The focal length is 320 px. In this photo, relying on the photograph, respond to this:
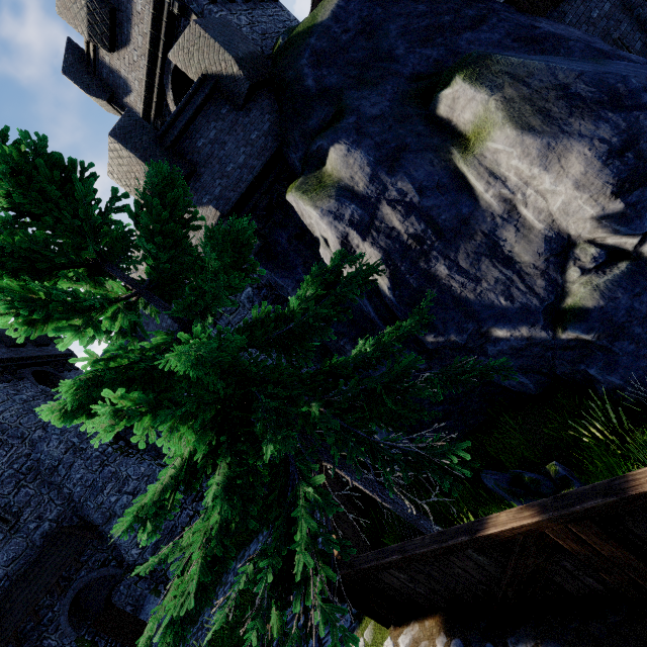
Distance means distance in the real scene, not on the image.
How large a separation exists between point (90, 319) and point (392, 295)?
17.6ft

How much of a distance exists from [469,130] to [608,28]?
7.68m

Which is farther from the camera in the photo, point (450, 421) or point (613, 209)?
point (450, 421)

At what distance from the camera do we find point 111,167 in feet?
28.0

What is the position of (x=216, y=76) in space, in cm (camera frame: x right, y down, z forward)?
(-274, -636, 832)

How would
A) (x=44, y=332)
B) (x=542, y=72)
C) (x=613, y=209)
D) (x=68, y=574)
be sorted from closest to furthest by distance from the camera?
(x=44, y=332), (x=613, y=209), (x=542, y=72), (x=68, y=574)

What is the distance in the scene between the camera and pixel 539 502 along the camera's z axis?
2756 mm

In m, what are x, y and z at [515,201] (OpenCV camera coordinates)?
(3.66, -2.33, 6.18)

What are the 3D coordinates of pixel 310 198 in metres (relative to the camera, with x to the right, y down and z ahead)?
(-0.30, -2.99, 7.74)

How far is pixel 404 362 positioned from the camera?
3.83 m

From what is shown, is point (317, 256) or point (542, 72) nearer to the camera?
point (542, 72)

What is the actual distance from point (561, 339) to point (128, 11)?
15416 millimetres

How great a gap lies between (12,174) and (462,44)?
9.34m

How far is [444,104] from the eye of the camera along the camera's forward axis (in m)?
6.64

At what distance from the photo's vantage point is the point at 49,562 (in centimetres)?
1416

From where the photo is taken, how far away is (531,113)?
18.9 feet

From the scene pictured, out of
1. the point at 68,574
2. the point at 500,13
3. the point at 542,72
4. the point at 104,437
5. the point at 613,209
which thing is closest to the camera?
the point at 104,437

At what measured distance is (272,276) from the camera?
9.59 meters

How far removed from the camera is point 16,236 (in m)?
3.99

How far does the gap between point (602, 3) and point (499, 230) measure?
9.36m

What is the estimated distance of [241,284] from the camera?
4.50 meters

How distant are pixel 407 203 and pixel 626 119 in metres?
3.61
